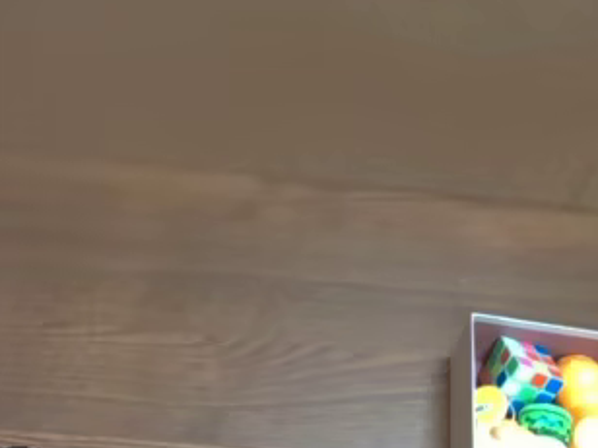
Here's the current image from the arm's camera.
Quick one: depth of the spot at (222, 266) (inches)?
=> 29.7 inches
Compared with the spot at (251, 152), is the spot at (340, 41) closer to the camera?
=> yep
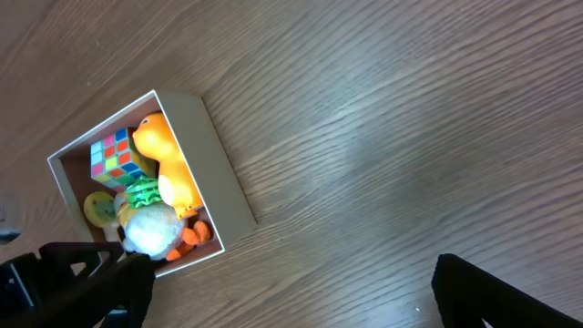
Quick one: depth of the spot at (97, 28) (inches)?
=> 17.5 inches
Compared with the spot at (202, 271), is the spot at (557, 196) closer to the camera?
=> yep
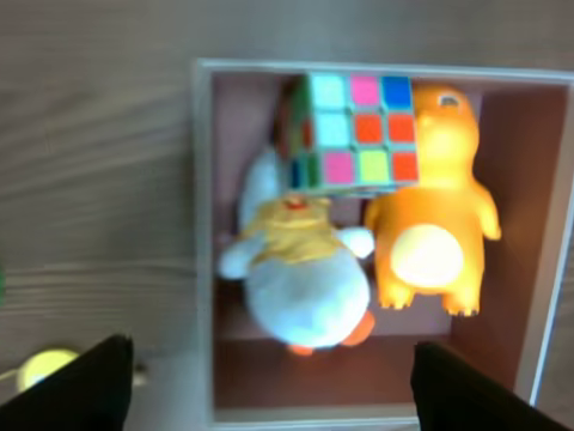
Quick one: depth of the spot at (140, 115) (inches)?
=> 10.2 inches
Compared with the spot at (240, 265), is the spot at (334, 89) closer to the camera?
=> yep
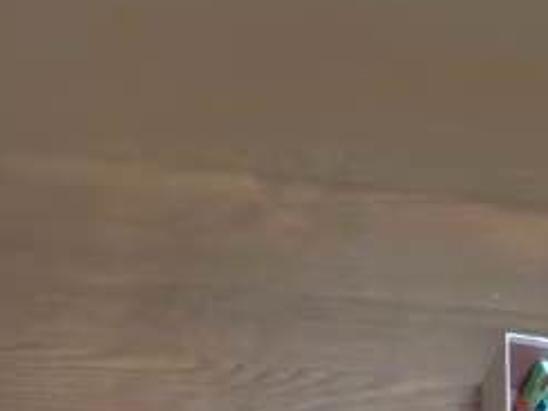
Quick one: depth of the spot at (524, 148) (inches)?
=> 30.9 inches
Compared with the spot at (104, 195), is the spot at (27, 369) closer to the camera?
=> yep
